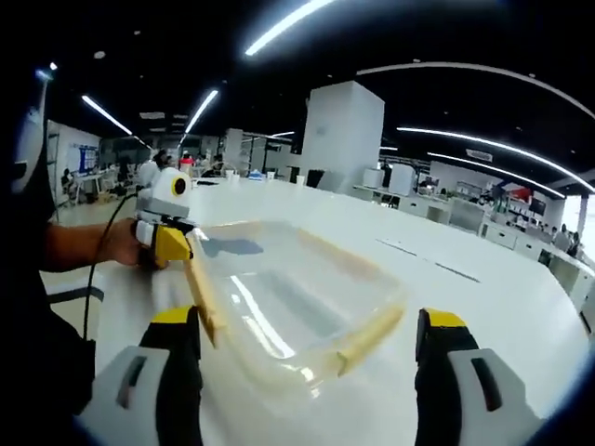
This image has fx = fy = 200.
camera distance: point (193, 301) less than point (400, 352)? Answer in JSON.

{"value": false}

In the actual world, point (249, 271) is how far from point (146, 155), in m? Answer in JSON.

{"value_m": 6.53}

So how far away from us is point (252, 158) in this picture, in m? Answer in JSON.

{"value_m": 5.54}

